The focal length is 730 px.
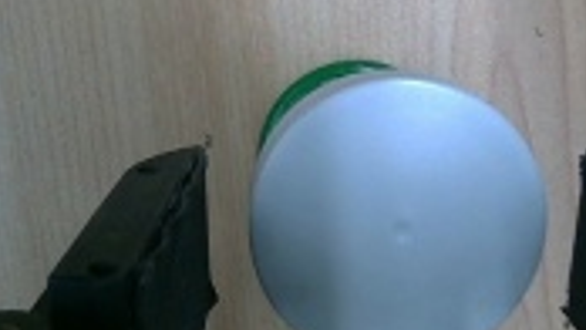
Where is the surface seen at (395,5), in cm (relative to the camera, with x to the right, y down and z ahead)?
(2.0, -3.2, 14.3)

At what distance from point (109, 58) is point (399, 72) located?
71mm

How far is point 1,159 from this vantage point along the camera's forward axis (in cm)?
14.7

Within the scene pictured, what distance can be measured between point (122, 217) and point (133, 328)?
0.051 feet

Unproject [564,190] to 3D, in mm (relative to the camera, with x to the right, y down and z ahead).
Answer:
(57, 5, 152)

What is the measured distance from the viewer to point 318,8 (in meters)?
0.143

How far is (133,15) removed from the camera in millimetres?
143

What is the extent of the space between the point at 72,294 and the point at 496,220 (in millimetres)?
53

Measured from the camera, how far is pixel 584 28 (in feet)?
0.475

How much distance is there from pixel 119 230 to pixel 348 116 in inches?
1.23

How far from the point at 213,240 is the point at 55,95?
4.2cm

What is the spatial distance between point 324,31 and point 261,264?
63mm

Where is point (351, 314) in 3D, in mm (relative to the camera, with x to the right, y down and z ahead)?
(8, 20, 96)

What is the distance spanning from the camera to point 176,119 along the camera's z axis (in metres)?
0.147

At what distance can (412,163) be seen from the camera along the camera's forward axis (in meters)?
0.092

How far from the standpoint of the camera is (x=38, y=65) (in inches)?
5.67

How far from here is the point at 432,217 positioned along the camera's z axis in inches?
3.68

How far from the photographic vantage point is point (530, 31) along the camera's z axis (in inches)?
5.70
